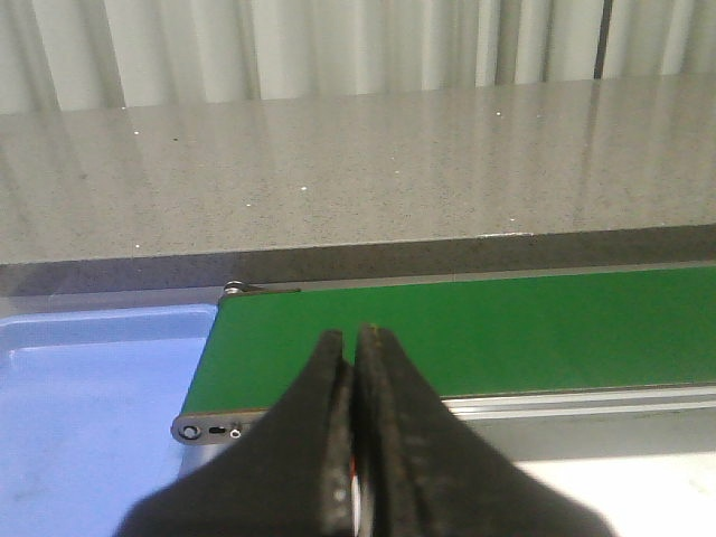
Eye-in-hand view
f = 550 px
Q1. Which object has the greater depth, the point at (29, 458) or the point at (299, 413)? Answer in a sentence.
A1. The point at (29, 458) is deeper.

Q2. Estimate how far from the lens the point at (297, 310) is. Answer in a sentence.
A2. It's about 49.9 cm away.

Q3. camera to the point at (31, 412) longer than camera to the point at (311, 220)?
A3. no

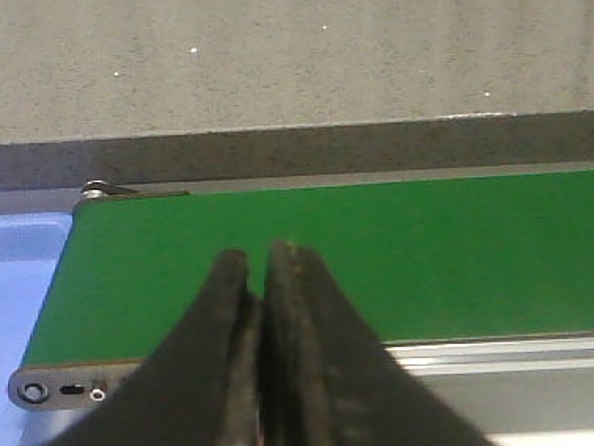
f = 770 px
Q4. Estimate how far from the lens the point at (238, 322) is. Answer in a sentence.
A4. It's about 9.5 cm away.

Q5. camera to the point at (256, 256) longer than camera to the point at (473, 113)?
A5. no

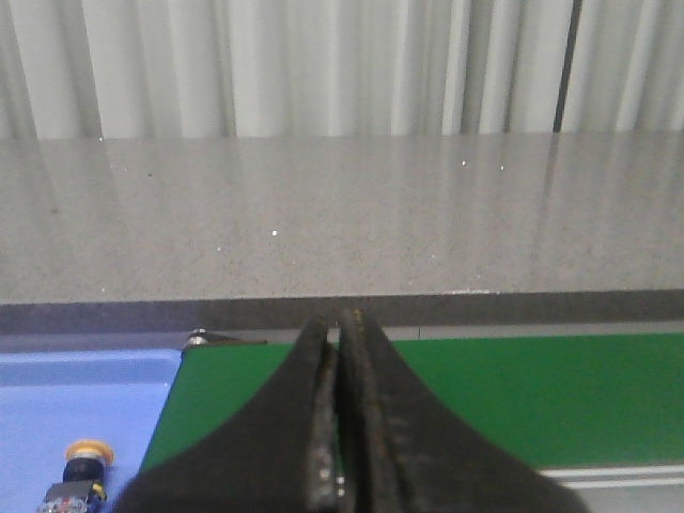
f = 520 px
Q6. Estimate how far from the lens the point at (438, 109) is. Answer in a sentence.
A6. It's about 111.2 cm away.

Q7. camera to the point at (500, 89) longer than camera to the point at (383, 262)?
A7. yes

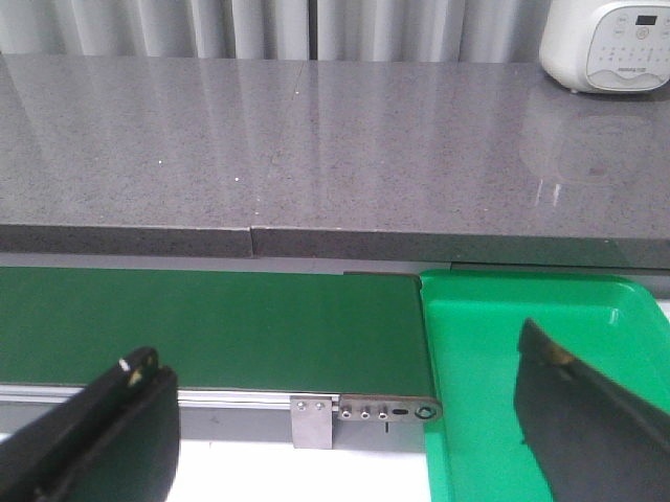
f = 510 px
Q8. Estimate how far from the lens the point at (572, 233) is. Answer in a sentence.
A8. It's about 54.9 cm away.

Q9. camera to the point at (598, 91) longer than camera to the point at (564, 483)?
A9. yes

